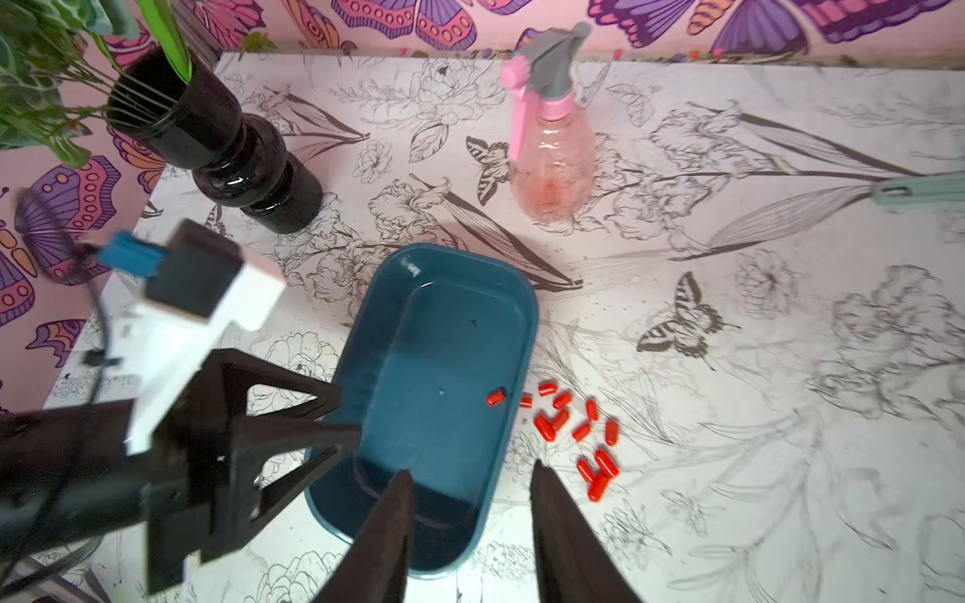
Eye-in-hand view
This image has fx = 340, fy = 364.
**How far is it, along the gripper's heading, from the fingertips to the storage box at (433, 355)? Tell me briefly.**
9.3 in forward.

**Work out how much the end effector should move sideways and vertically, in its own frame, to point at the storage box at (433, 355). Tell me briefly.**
It's 1.8 in left and 5.1 in down.

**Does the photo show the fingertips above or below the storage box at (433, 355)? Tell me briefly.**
The fingertips appear below the storage box at (433, 355) in the photo.

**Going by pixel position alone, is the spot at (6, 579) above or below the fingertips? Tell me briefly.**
The spot at (6, 579) appears below the fingertips in the image.

